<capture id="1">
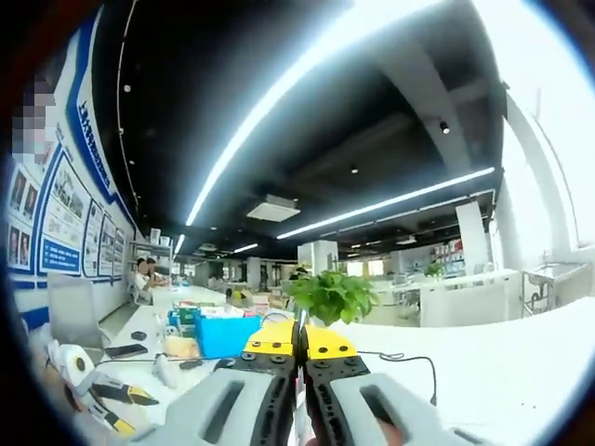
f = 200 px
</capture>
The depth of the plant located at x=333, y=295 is 0.69 meters.
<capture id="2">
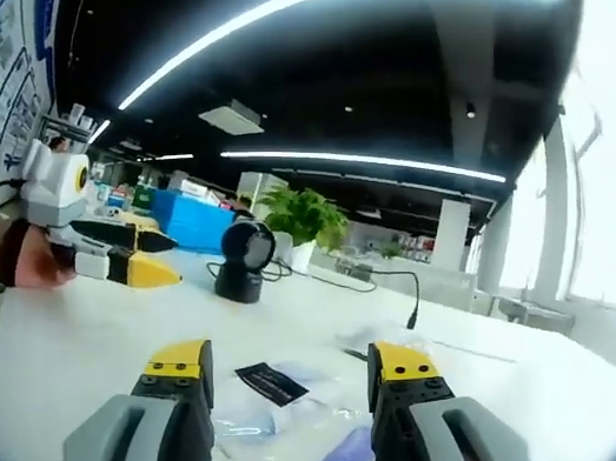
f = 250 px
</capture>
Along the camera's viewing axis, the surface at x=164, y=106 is 3.89 meters out.
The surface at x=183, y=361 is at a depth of 0.08 meters.
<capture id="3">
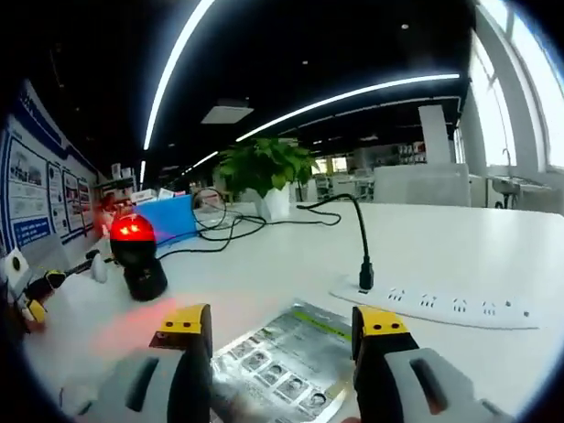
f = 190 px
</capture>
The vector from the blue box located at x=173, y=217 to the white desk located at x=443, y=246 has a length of 0.73 meters.
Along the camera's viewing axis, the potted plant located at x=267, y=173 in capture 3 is 0.65 meters out.
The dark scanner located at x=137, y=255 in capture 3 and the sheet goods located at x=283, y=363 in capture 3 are 0.27 meters apart.
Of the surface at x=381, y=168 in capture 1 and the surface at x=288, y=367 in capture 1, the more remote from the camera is the surface at x=381, y=168 in capture 1.
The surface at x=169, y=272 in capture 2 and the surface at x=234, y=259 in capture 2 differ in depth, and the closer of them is the surface at x=169, y=272 in capture 2.
